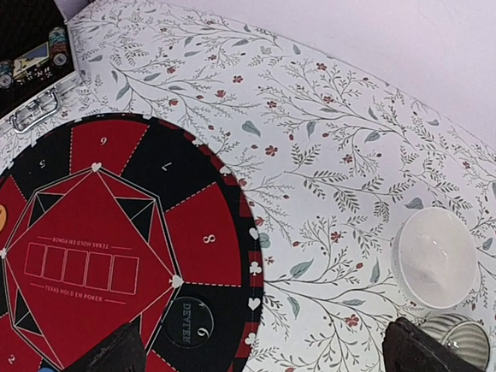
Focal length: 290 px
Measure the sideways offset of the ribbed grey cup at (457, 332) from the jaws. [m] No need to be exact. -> 0.21 meters right, more or less.
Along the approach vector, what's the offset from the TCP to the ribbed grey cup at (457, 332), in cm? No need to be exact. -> 9 centimeters along the approach axis.
